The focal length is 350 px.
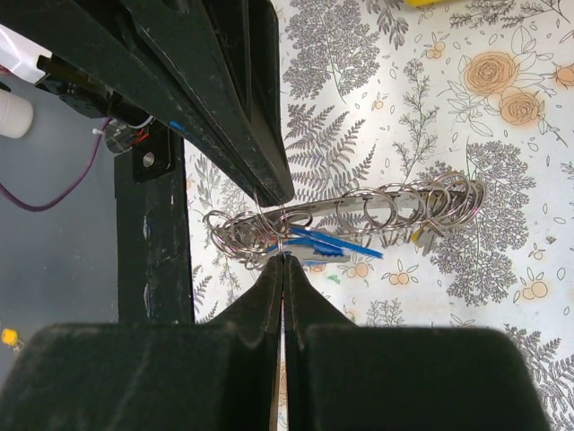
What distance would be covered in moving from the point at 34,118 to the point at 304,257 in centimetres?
70.1

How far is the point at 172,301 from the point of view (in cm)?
41.3

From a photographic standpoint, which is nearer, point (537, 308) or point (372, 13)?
point (537, 308)

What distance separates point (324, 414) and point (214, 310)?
37.1 cm

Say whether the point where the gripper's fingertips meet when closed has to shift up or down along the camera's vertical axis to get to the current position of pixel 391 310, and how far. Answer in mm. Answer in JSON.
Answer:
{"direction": "down", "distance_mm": 58}

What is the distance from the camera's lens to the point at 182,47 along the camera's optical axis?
0.319ft

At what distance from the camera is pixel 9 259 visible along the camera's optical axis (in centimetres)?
60.0

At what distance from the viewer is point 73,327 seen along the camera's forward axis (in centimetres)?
3.4

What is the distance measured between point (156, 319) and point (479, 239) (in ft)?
1.166

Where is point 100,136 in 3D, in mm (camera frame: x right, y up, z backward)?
(-285, 127, -532)

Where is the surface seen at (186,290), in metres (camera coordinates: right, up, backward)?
(-0.117, -0.082, -0.407)

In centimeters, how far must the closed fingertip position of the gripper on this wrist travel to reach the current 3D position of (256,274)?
22.3

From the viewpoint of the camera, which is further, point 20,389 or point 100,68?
point 100,68

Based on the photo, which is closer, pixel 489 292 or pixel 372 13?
pixel 489 292

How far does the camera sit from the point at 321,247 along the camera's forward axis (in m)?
0.160

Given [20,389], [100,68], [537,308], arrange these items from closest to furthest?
[20,389] < [100,68] < [537,308]

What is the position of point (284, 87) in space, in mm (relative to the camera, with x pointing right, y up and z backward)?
(-3, 146, -389)

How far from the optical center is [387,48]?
34.1 centimetres

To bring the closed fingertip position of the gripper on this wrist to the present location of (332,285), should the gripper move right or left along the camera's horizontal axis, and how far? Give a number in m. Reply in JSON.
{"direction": "right", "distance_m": 0.043}

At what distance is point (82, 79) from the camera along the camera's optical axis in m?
0.364

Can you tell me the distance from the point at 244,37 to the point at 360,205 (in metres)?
0.078

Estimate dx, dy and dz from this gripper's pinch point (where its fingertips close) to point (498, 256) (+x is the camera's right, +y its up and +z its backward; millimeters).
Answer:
(164, -9, -120)

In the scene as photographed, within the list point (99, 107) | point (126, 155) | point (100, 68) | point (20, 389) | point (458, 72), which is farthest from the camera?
point (126, 155)

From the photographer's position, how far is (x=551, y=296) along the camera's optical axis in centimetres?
25.0

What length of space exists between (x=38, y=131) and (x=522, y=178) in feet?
2.412

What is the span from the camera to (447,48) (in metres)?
0.314

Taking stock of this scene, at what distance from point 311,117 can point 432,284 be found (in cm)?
20.1
